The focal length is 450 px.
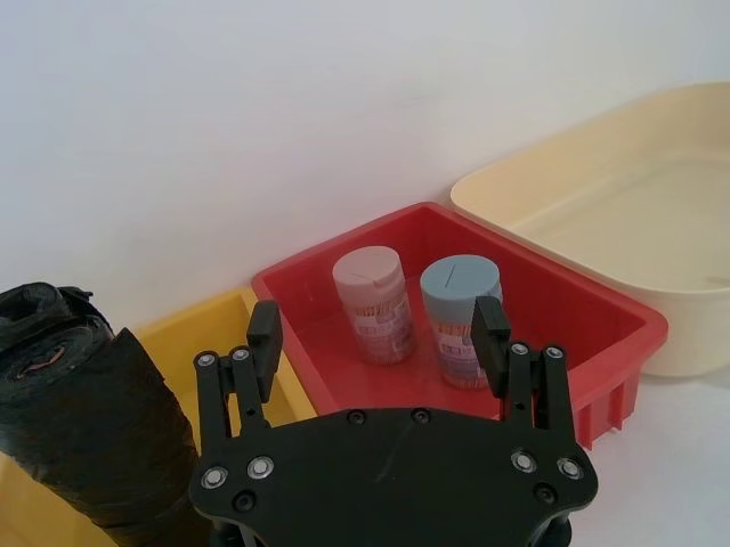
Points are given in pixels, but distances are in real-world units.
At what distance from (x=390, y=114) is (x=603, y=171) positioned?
30.4 centimetres

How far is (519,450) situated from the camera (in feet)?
0.354

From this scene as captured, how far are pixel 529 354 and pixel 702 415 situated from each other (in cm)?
23.0

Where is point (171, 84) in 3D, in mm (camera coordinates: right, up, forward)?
(-133, 131, 307)

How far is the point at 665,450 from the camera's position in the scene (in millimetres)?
275

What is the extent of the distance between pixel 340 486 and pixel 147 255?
0.300 m

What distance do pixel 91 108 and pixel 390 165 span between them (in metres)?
0.237

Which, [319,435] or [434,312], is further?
[434,312]

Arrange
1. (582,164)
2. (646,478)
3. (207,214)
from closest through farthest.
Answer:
(646,478), (207,214), (582,164)

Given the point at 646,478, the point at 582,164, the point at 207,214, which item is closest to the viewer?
the point at 646,478

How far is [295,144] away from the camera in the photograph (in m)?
0.362

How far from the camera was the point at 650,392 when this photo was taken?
0.312 meters

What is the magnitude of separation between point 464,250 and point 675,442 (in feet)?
0.681

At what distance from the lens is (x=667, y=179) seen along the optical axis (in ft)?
1.789

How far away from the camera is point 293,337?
312mm

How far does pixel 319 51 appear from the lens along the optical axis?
34.8cm

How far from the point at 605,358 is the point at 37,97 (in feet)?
1.217

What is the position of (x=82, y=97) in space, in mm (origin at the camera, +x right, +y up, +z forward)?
(-180, 114, 285)

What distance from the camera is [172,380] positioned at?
14.66 inches

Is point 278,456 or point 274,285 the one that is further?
point 274,285

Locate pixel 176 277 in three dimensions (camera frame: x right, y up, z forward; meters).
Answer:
(-0.153, -0.002, 0.365)

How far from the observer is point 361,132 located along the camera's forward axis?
1.268 ft

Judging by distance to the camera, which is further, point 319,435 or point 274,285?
point 274,285
